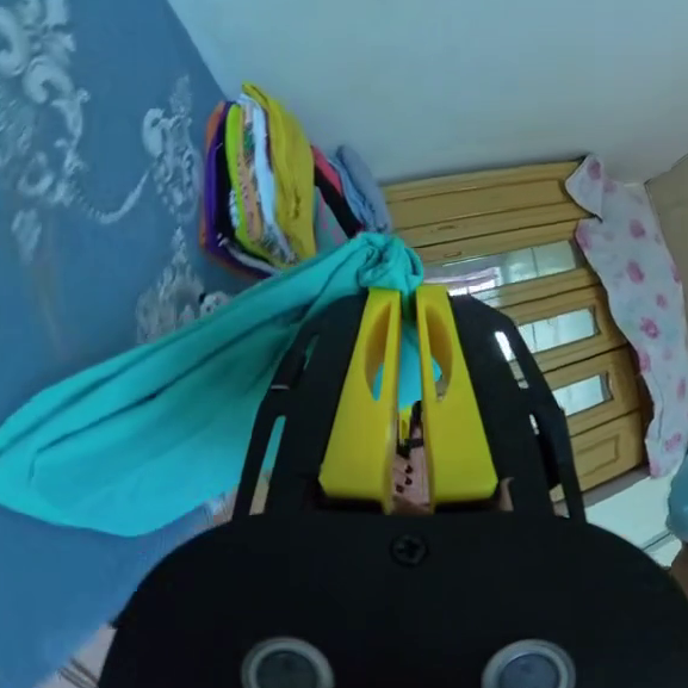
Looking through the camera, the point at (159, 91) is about 693 millimeters away.
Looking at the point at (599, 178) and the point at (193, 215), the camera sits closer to the point at (193, 215).
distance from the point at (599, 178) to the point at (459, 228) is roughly 1370 millimeters
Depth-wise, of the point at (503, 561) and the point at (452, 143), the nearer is the point at (503, 561).
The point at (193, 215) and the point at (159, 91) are 379 millimeters apart.
